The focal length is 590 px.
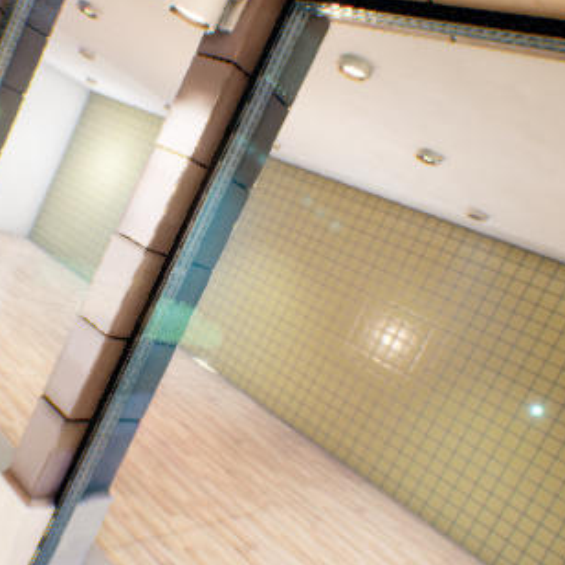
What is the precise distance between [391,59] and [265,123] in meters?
1.21

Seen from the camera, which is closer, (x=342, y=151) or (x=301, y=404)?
(x=342, y=151)

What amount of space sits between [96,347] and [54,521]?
1205 millimetres

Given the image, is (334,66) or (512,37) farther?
(334,66)

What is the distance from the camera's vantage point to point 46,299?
10.8m

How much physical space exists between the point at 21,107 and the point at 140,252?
12815mm

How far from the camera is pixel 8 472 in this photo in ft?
11.6

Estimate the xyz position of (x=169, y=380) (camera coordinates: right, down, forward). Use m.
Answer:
(-1.99, 1.69, 9.90)

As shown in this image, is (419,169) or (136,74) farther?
(136,74)

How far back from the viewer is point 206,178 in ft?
11.2

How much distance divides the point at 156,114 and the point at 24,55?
8646 millimetres

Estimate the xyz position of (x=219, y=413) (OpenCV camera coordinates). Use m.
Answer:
(-1.09, 2.15, 9.55)

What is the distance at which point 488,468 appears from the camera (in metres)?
9.25

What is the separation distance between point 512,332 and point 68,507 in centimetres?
756

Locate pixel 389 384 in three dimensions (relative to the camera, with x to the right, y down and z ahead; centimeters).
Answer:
(169, 170, 1013)

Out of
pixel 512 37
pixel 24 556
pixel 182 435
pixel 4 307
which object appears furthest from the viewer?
pixel 4 307

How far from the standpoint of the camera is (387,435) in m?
9.99

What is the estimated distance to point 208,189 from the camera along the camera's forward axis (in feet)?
11.2

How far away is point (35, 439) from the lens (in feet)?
11.4

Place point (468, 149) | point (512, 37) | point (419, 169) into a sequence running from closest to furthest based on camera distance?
1. point (512, 37)
2. point (468, 149)
3. point (419, 169)

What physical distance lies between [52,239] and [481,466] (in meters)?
11.4

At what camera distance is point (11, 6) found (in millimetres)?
4786

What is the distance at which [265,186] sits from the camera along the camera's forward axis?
12018mm
